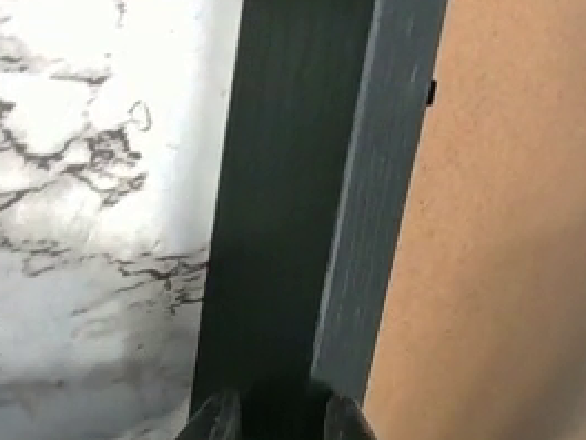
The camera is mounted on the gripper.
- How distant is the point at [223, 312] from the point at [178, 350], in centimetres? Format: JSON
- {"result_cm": 1.0}
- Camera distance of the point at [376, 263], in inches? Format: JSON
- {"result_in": 5.8}
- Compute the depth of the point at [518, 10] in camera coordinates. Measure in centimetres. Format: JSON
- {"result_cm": 18.4}
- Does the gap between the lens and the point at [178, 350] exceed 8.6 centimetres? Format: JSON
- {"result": true}
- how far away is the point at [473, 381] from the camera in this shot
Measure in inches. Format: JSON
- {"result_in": 8.5}
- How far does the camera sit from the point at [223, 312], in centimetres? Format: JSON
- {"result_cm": 14.9}
